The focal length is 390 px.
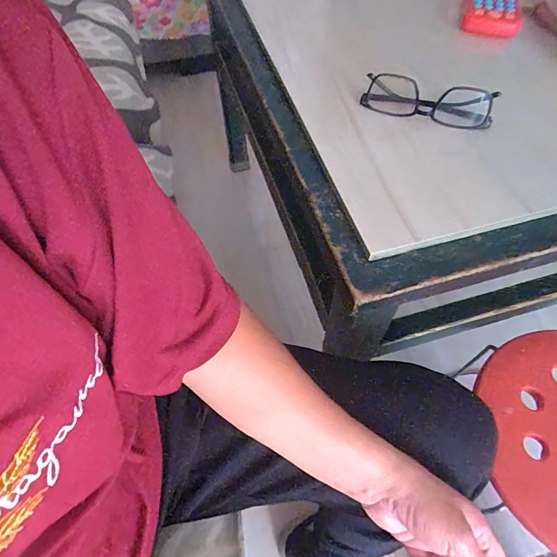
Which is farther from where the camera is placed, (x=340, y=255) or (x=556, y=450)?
(x=556, y=450)

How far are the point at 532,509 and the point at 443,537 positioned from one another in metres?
0.288

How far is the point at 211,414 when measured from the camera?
0.339 m

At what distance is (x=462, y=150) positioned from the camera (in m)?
0.407

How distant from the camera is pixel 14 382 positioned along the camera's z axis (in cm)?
14.8

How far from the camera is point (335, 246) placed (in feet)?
1.122

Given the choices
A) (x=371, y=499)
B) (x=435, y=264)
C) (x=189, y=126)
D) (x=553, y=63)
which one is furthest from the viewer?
(x=189, y=126)

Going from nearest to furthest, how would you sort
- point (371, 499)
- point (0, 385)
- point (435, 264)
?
1. point (0, 385)
2. point (371, 499)
3. point (435, 264)

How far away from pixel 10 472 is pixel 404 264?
28.8 cm

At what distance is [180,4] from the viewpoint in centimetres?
129.8

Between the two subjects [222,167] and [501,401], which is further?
[222,167]

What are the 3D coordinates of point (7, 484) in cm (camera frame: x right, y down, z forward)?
(-10.4, 7.9, 14.8)

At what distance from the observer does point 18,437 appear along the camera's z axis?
15.0 cm

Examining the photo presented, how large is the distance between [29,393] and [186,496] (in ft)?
0.815

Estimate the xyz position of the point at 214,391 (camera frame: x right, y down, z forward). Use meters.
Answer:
(-0.049, 0.086, 0.292)

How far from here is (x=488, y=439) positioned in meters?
0.339

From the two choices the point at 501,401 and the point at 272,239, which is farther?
the point at 272,239

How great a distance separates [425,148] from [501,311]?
24.9 centimetres

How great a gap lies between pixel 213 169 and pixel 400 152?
130.8 centimetres

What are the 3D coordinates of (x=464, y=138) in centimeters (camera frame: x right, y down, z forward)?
(19.6, -14.8, 40.7)

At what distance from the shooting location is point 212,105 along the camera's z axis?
1378mm

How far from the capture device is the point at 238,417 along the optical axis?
11.60 inches
